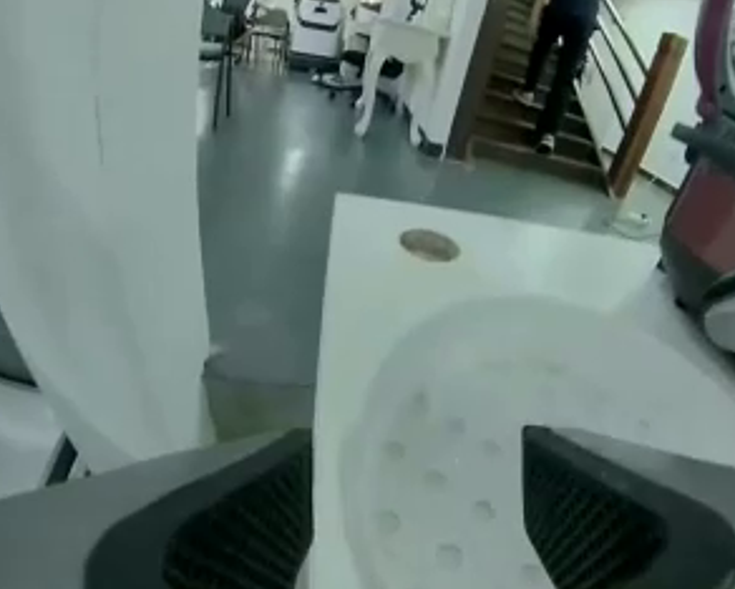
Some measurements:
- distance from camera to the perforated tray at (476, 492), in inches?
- approx. 7.0 in
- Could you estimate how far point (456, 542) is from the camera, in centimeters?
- approx. 15.8 cm
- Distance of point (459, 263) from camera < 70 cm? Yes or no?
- yes
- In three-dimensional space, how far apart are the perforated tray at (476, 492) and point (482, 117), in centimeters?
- approx. 270.0 cm
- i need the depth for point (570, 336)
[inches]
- approx. 11.0 in
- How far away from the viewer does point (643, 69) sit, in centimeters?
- approx. 205.5 cm
